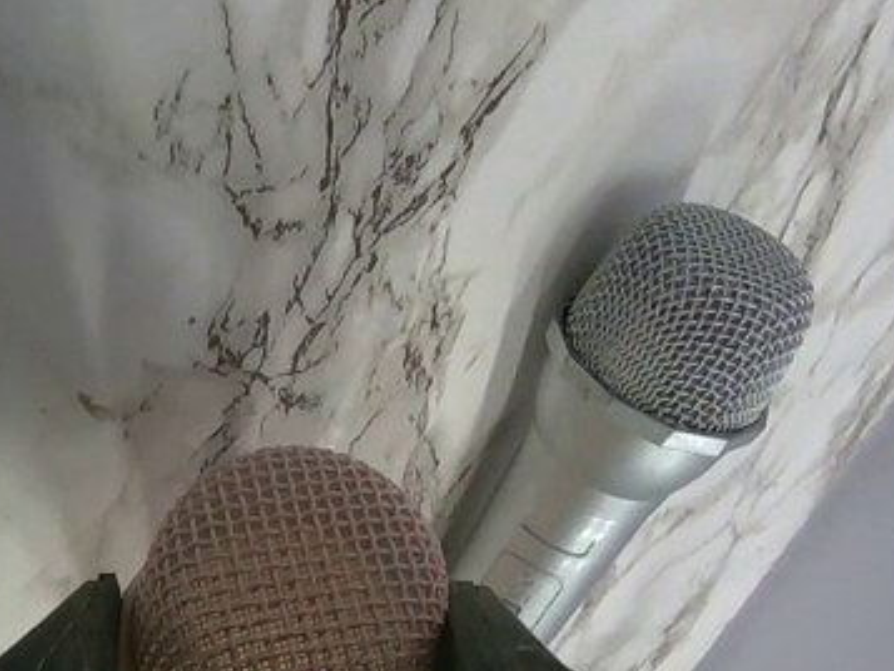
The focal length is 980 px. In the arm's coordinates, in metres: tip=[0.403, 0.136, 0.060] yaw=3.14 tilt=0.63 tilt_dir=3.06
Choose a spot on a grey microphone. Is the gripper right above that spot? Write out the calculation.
Grey microphone: at (677, 339)
Spot straight below the gripper: (158, 423)
Error right in the image ≈ 0.091 m
Error up in the image ≈ -0.005 m (as if seen from straight overhead; perspective puts the point's pixel above the landing spot)
Image right, in the arm's axes = (cos(yaw), sin(yaw)) = (cos(3.14), sin(3.14)) = (-1.000, 0.002)
Image up, in the arm's axes = (-sin(yaw), cos(yaw)) = (-0.002, -1.000)
Move = error right * image right + error up * image up = 0.091 * (-1.000, 0.002) + (-0.005) * (-0.002, -1.000) = (-0.091, 0.005) m
Goal = tip + move = (0.403, 0.136) + (-0.091, 0.005) = (0.312, 0.141) m
Distance to move = sqrt((-0.091)^2 + 0.005^2) = 0.091 m
Lined up (within 0.02 m)? 0.091 >= 0.02, so no
